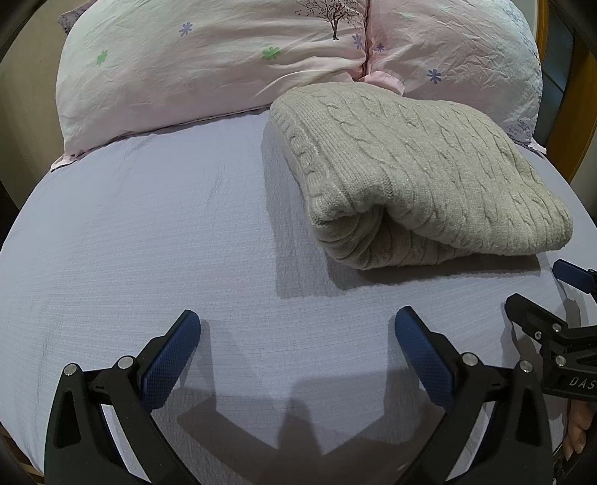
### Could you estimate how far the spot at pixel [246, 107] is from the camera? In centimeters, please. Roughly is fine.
About 26 cm from the camera.

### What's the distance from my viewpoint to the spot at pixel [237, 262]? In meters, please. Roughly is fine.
0.14 m.

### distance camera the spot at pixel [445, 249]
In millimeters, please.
119 mm, roughly.

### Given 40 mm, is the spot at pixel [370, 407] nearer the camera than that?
no

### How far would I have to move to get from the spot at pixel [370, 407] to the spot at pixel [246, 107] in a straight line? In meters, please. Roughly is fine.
Approximately 0.32 m.

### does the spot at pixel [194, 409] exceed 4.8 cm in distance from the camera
yes

